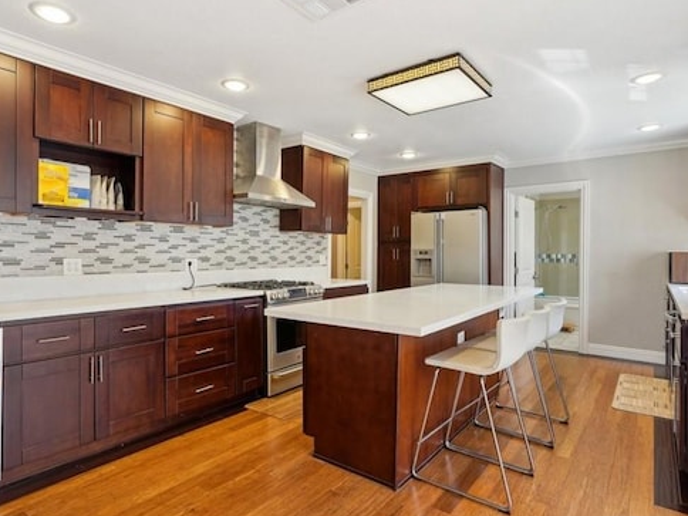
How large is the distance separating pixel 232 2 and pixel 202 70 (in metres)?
0.83

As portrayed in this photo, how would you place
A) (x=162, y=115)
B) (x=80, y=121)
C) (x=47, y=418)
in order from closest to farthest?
(x=47, y=418), (x=80, y=121), (x=162, y=115)

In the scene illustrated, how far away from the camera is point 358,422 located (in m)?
2.30

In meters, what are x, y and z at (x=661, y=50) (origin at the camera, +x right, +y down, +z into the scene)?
(1.76, -1.16, 2.64)

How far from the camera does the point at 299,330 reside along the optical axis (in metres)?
3.78

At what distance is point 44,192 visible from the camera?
2.42 meters

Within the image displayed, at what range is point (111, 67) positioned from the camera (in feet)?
8.62

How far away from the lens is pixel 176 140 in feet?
10.3

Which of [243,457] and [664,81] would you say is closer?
[243,457]

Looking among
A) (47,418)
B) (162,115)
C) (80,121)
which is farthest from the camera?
(162,115)

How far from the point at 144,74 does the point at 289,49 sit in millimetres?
1020

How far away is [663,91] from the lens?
3.31 m

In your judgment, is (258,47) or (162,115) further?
(162,115)

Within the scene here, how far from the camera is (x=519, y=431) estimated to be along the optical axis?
2.97 meters

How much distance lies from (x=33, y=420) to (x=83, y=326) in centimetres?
51

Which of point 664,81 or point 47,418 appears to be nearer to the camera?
point 47,418

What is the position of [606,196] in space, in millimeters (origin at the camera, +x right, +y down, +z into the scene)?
(2872, -671, 5136)

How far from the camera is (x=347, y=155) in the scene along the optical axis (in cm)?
508

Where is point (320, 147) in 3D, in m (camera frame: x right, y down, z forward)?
(-0.26, -1.16, 4.61)

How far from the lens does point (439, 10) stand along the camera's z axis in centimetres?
215

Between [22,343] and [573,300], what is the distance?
8096mm

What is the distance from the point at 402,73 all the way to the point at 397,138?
1.73 m

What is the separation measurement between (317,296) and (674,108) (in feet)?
10.5
